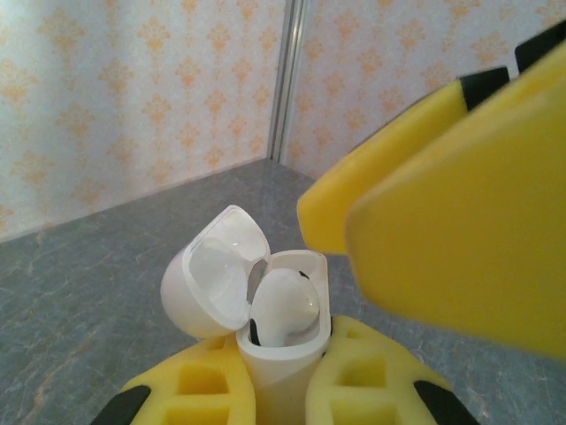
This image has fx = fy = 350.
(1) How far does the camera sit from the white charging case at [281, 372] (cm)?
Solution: 7.0 centimetres
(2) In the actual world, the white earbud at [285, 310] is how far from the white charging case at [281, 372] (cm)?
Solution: 1.3 centimetres
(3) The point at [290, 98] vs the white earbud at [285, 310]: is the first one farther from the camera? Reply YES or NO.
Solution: YES
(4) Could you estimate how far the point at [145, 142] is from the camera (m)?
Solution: 0.647 metres
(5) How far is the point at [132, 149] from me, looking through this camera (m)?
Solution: 0.631 metres
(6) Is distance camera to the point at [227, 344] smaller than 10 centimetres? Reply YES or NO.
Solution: YES
